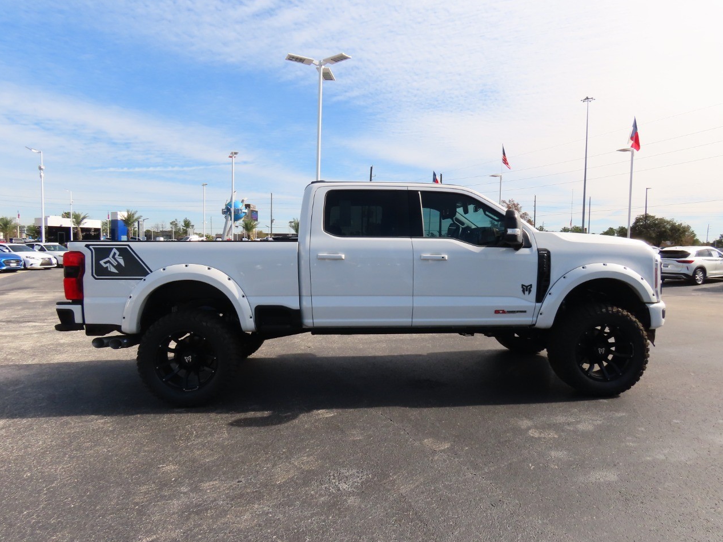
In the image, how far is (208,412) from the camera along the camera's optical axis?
436 cm

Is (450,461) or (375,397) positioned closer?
(450,461)

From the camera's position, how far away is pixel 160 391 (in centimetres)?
439

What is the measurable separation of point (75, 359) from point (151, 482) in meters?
4.04

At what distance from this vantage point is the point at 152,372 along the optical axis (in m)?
4.38

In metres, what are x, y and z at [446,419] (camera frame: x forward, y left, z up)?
(4.19, -0.74, -1.29)

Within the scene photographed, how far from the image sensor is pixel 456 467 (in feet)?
10.8

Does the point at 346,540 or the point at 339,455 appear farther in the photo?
the point at 339,455

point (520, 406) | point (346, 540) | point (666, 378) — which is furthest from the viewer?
point (666, 378)

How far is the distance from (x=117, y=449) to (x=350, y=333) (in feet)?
7.04

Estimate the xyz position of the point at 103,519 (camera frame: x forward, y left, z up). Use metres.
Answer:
(2.70, 1.45, -1.39)

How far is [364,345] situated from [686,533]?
4969 mm

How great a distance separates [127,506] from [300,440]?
1.29 m

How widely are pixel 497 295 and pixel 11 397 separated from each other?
191 inches

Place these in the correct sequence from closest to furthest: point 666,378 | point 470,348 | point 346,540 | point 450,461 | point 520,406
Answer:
point 346,540, point 450,461, point 520,406, point 666,378, point 470,348

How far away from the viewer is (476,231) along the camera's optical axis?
15.4 ft

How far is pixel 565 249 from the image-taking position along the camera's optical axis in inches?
185

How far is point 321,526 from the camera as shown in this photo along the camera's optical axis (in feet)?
8.66

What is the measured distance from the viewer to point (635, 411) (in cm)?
441

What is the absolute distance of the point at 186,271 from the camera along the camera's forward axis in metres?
4.33

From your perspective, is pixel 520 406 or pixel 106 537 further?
pixel 520 406

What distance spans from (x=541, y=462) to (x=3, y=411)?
15.1ft

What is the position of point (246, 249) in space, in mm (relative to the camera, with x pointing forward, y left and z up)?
(4393, 1051, 193)
